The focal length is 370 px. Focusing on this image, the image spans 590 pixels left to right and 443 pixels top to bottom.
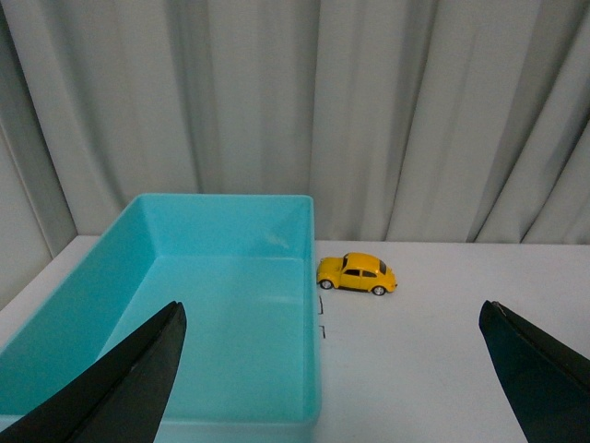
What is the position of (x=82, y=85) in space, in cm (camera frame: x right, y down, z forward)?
(-27.3, -18.2, 46.9)

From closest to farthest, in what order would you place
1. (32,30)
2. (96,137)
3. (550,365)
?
(550,365)
(32,30)
(96,137)

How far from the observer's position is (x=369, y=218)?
1.871 feet

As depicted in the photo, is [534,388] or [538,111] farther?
[538,111]

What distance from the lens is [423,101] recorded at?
0.461 metres

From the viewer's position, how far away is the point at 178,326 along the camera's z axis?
96mm

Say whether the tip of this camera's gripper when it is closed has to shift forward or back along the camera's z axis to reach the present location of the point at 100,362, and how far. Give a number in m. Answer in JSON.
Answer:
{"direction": "back", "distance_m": 0.028}

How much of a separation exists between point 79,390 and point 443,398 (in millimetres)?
379

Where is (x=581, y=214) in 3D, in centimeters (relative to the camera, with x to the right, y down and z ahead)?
(44.7, -1.9, 56.8)

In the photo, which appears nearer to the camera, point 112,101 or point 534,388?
point 534,388

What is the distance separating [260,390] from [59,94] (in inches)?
17.17

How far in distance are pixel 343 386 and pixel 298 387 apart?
0.046m

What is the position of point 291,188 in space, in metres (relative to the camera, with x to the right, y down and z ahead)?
(-0.004, -0.056, 0.545)

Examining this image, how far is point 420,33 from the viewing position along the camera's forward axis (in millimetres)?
435

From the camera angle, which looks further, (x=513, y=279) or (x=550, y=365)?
(x=513, y=279)

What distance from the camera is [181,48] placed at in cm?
44.6

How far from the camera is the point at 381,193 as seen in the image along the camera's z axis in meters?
0.545

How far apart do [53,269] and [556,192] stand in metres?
0.746

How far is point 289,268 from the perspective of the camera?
20.94 inches

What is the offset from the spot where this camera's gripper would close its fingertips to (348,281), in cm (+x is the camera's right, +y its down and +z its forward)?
(6.3, 5.1, 38.6)

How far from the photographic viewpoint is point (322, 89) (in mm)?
454

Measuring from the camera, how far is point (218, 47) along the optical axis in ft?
1.435

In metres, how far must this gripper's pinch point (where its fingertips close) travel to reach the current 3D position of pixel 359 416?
0.294

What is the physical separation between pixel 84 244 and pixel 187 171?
219 mm

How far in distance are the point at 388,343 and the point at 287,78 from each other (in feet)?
1.118

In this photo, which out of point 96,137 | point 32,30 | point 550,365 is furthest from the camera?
point 96,137

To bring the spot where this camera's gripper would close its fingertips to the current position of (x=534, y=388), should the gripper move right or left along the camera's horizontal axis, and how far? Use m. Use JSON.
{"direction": "right", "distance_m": 0.044}
